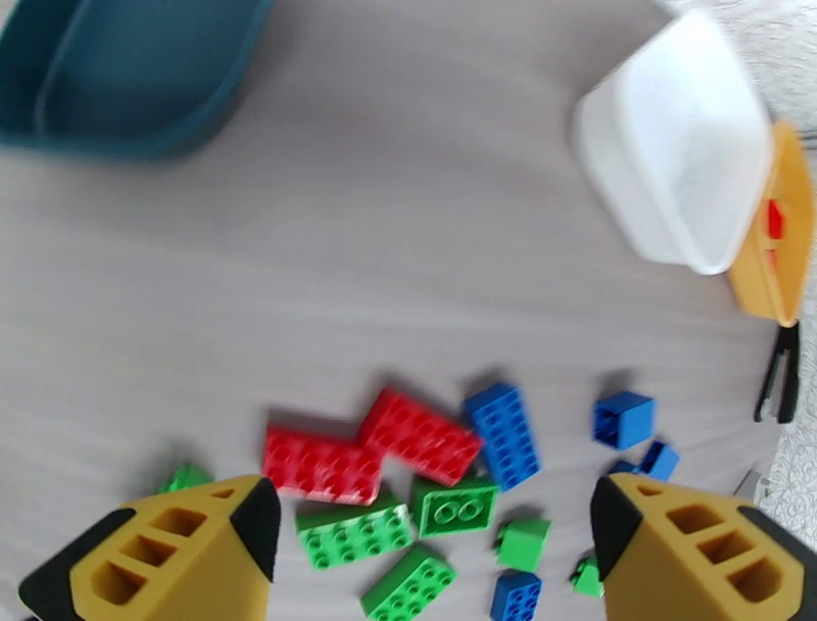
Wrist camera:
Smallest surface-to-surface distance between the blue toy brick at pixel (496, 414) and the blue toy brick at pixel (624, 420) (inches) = 2.5 in
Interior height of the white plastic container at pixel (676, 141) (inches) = 2.5 in
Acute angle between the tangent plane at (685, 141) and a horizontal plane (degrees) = 2°
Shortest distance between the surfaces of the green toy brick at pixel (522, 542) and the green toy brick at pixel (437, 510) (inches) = 1.1 in
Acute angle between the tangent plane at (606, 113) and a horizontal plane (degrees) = 79°
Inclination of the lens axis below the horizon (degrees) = 70°
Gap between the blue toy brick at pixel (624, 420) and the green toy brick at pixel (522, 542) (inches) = 2.8 in
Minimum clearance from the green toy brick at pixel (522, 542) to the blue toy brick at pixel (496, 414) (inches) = 1.7 in
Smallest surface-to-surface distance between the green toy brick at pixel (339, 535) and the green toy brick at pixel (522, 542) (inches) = 2.9 in
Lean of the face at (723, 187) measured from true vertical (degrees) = 9°
